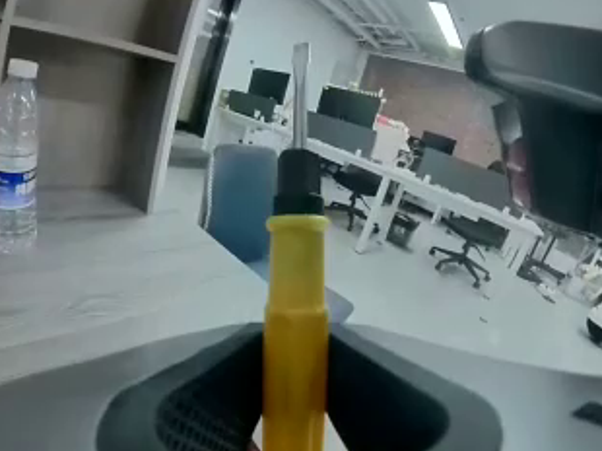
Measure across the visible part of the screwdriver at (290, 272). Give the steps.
Physical size: about 1.8 cm
Edge pixels: (270, 272), (323, 272)
Apparent size = 323 - 270 = 53 px
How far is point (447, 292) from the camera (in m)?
2.196
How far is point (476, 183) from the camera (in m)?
1.928
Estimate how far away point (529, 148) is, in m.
0.119
